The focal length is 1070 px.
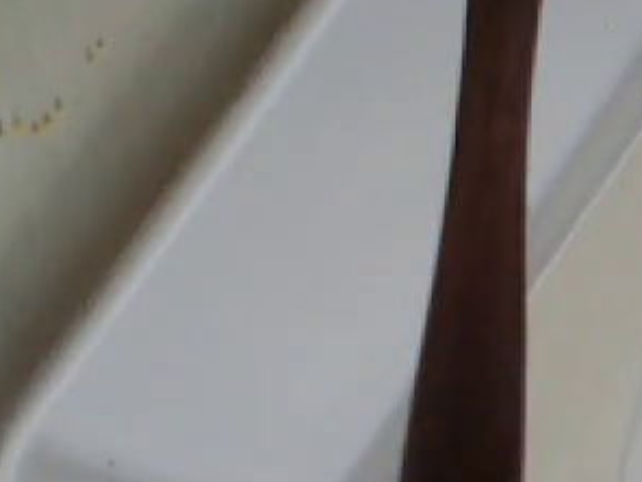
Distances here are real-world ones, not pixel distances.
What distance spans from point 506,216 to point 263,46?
147 mm

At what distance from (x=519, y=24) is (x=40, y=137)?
126mm

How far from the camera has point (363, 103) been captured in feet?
0.944

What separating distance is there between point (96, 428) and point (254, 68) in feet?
0.314

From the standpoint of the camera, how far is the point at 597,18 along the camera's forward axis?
0.361m

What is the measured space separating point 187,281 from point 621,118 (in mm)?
205

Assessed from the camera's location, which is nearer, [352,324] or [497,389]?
[497,389]

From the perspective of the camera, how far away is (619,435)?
61.6 cm

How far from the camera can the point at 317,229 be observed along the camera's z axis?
11.75 inches

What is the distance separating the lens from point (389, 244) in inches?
12.99

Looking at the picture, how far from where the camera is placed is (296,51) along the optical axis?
0.255 m

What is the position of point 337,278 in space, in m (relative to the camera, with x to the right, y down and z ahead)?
(0.005, 0.011, 0.318)

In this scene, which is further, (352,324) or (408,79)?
(352,324)

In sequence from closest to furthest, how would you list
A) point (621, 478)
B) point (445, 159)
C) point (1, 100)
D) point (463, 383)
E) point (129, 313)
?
point (463, 383) < point (1, 100) < point (129, 313) < point (445, 159) < point (621, 478)

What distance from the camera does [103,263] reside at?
24.7cm

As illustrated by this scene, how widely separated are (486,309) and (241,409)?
0.693 feet

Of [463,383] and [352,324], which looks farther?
[352,324]

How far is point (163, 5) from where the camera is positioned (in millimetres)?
228

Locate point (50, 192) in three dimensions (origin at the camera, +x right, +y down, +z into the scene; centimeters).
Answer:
(-5.4, -1.0, 22.9)

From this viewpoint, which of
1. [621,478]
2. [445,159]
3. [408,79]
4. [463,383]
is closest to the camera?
[463,383]

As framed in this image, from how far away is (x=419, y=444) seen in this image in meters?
0.107

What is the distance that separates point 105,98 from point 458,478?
14.6 cm

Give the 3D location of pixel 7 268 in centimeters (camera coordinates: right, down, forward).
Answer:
(-6.3, 0.6, 23.0)
